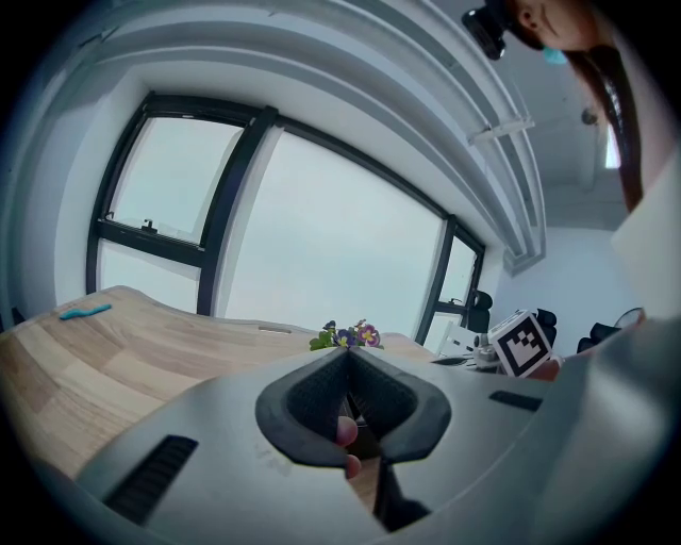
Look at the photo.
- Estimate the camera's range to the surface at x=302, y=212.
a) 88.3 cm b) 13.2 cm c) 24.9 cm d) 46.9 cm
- a
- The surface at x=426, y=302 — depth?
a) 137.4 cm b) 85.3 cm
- a
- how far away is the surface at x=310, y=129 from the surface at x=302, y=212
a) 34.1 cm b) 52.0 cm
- b
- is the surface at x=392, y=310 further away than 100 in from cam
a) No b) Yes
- a
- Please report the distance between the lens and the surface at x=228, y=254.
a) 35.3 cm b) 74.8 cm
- b
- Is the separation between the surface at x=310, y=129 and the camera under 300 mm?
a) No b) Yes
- a
